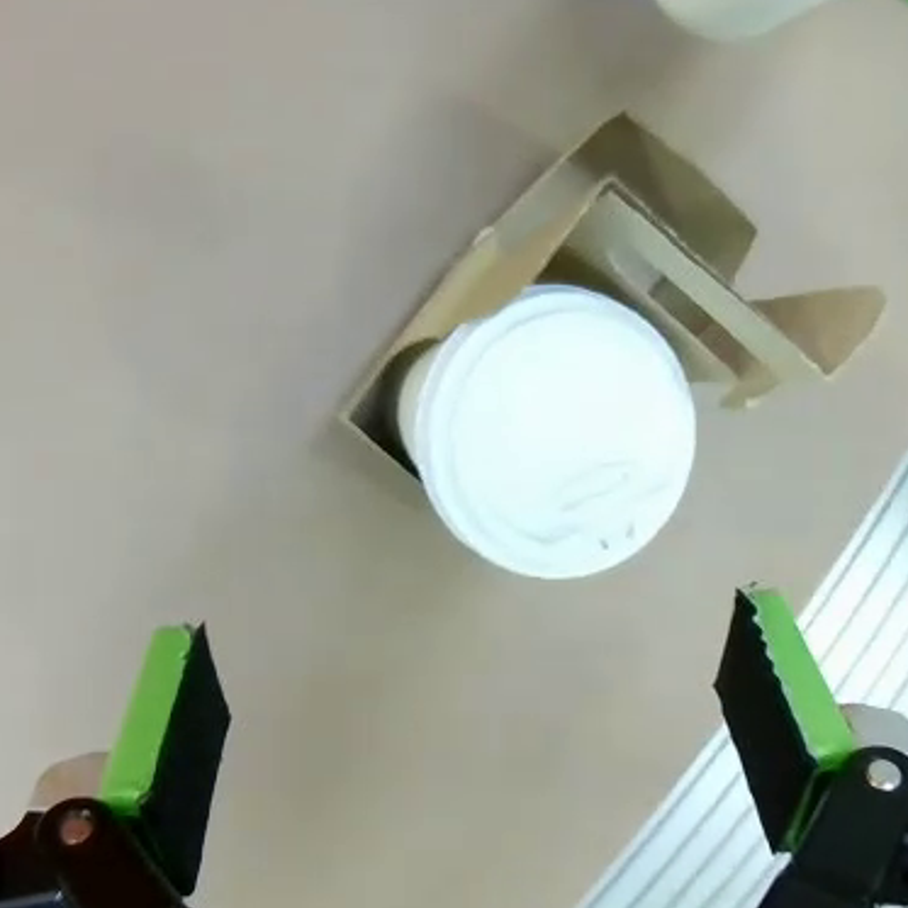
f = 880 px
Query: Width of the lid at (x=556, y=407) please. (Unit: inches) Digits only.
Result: 3.5
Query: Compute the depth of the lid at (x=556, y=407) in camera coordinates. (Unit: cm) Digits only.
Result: 26.9
